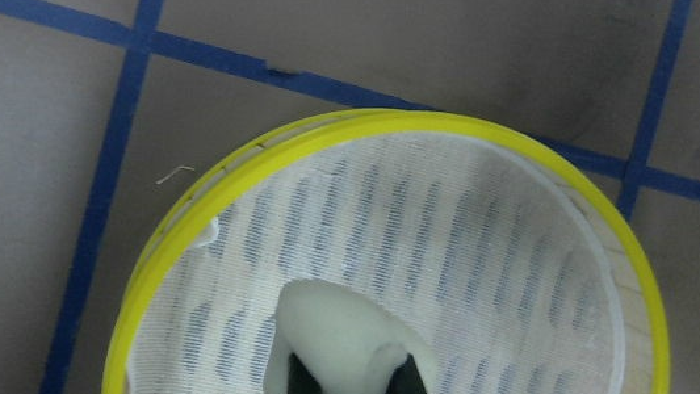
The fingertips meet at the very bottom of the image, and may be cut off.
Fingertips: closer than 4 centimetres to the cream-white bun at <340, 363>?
Yes.
